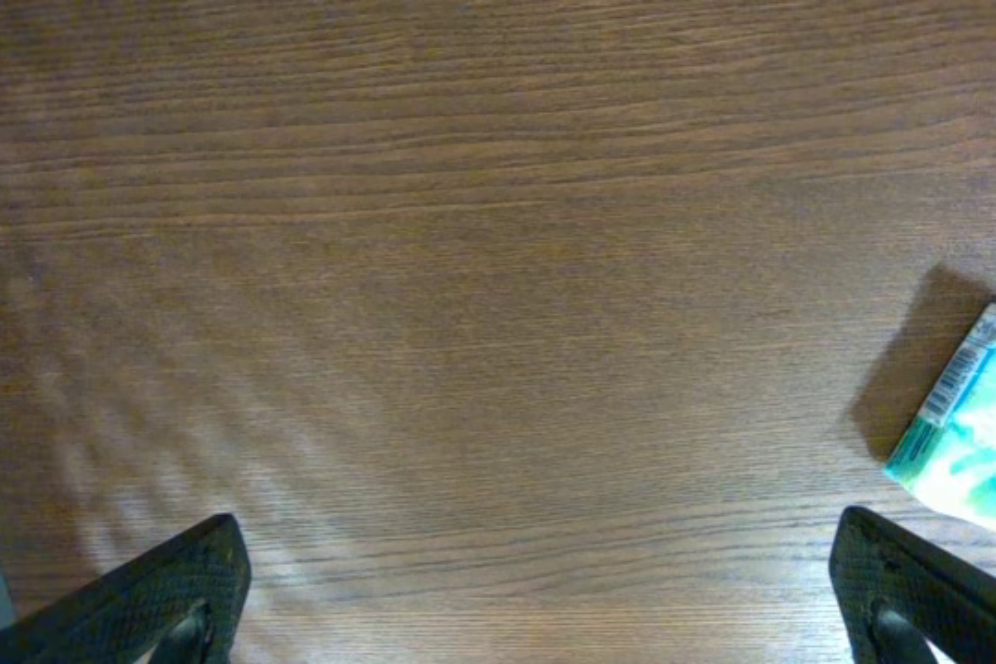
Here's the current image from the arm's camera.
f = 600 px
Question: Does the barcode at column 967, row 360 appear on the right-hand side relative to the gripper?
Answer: yes

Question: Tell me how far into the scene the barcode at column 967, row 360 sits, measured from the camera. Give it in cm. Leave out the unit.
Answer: 21.5

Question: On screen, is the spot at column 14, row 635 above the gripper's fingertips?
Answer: no

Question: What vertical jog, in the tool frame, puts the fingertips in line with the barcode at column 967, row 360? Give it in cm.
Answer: 3.1 down

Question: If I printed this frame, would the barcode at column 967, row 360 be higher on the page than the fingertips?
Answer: yes

